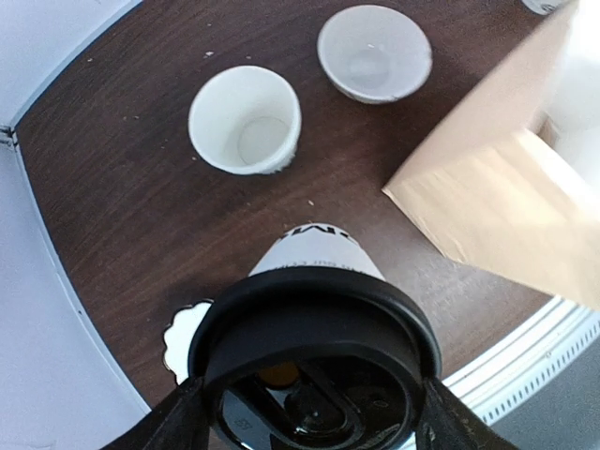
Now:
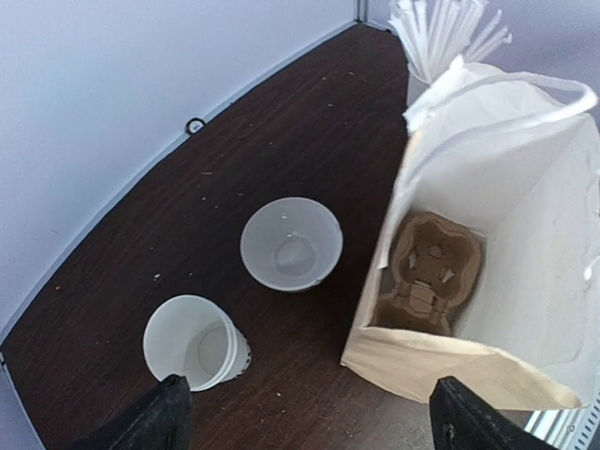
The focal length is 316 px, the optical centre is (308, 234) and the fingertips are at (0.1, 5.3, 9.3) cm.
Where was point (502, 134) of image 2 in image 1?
out of view
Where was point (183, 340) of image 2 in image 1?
[230, 119]
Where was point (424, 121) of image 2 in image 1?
out of view
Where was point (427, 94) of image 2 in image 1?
out of view
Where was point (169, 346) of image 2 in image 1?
[215, 121]
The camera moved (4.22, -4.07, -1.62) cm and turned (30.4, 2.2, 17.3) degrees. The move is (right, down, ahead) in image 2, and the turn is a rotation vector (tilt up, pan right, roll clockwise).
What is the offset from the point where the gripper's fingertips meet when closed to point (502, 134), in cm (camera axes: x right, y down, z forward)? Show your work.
Same point in image 1: out of view, so can't triangulate
Estimated depth ~ 22.5 cm
Right of the camera ~ 16.5 cm
Down from the camera ~ -8.5 cm
Offset = (right, down, depth) - fingertips = (16.5, -8.5, 22.5) - (0.1, 5.3, 9.3) = (16.4, -13.8, 13.2) cm
Between the fingers? no
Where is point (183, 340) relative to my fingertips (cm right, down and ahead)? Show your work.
Same point in image 1: (230, 119)
Lens distortion: too large to triangulate
Estimated depth ~ 31.5 cm
Right of the camera ~ -13.8 cm
Down from the camera ~ 11.7 cm
Offset = (right, down, depth) - fingertips = (-13.8, 11.7, 31.5) - (0.1, 5.3, 9.3) = (-13.9, 6.4, 22.2) cm
Between the fingers? no
